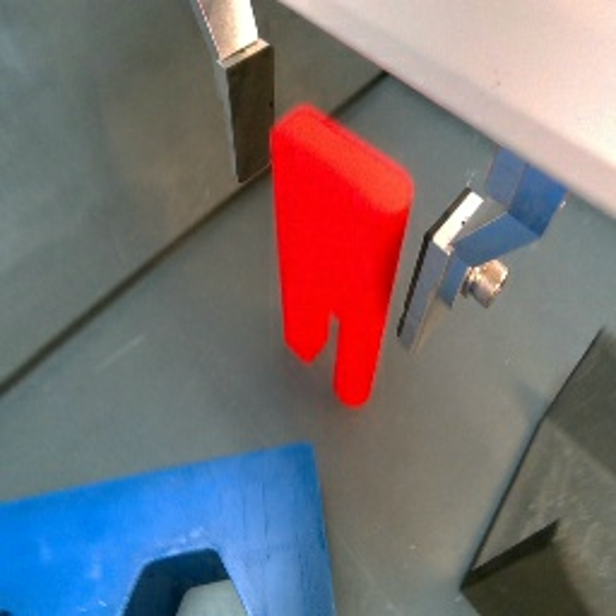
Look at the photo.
From the lens, the spot at (x=191, y=229) is about 245 mm away.
The range from the camera to the spot at (x=378, y=403) is 195 mm.
Depth-wise, of the spot at (x=126, y=451) and the spot at (x=95, y=234), the nearer is the spot at (x=126, y=451).
Of the spot at (x=489, y=475) and the spot at (x=342, y=258), the shallower in depth is the spot at (x=342, y=258).
From where the picture was taken, the spot at (x=63, y=229) is about 206 mm away.
distance from the spot at (x=63, y=229) to the spot at (x=489, y=475) is roughly 241 mm
